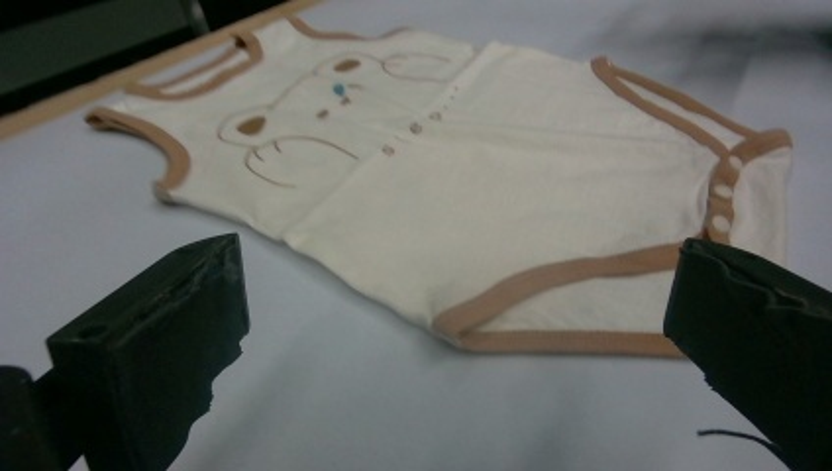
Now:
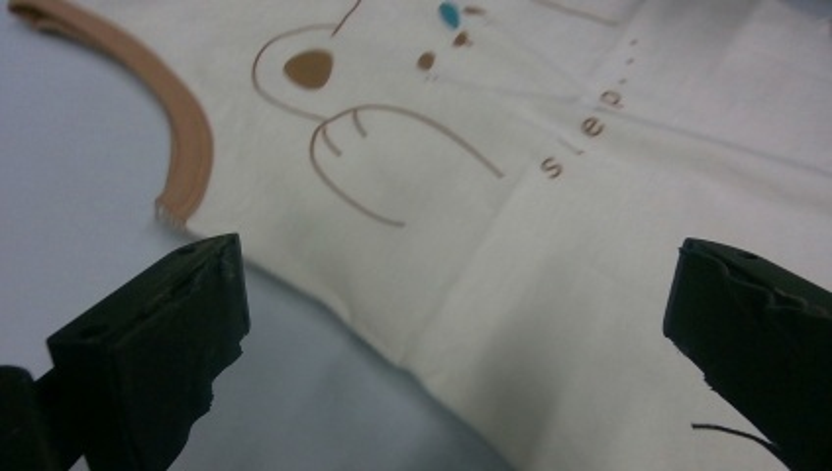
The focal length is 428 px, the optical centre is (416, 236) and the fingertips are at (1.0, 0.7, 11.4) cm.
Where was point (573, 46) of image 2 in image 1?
[415, 94]
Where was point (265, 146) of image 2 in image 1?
[220, 161]
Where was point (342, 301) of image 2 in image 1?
[250, 216]
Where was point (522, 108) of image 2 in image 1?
[375, 126]
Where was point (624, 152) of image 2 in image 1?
[436, 138]
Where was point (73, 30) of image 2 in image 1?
[118, 124]
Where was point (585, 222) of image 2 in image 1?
[403, 172]
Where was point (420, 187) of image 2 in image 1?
[308, 169]
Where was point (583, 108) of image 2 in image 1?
[413, 121]
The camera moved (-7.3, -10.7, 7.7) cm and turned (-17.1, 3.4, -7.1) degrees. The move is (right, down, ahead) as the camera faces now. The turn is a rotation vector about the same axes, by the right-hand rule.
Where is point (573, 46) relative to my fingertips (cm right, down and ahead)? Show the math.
Match in image 1: (415, 94)
Lens distortion: small
With the camera's turn undone = (415, 94) rotated by (17.1, -3.4, 7.1) degrees = (417, -69)
Disparity in x = 417 - 573 = -156 px
Pixels from centre = 417 - 416 = 1 px
Depth = (focal length * move right - pixels from centre * move ahead) / disparity = (428 * (-7.3) - 1 * 7.7) / (-156) = (-3124.4 - 7.7) / (-156) = -3132.1 / (-156) = 20.1 cm
Right of the camera = (x - centre x) * depth / focal length = (573 - 416) * 20.1 / 428 = 7.4 cm
Down from the camera = (y - centre y) * depth / focal length = (46 - 236) * 20.1 / 428 = -8.9 cm
From the fingertips = (right, down, depth) - fingertips = (7.4, -8.9, 20.1) - (1.0, 0.7, 11.4) = (6.4, -9.6, 8.7) cm
Between the fingers? no
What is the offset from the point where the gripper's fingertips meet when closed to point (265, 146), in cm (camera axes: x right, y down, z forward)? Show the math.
Match in image 1: (220, 161)
Lens distortion: small
With the camera's turn undone = (220, 161) rotated by (17.1, -3.4, 7.1) degrees = (184, -18)
Disparity in y = -18 - 146 = -164 px
Pixels from centre = -18 - 236 = -254 px
Depth = (focal length * move down - pixels from centre * move ahead) / disparity = (428 * (-10.7) - (-254) * 7.7) / (-164) = (-4579.6 - (-1955.8)) / (-164) = -2623.8 / (-164) = 16.0 cm
Right of the camera = (x - centre x) * depth / focal length = (265 - 416) * 16.0 / 428 = -5.6 cm
Down from the camera = (y - centre y) * depth / focal length = (146 - 236) * 16.0 / 428 = -3.4 cm
From the fingertips = (right, down, depth) - fingertips = (-5.6, -3.4, 16.0) - (1.0, 0.7, 11.4) = (-6.6, -4.1, 4.6) cm
Between the fingers? no
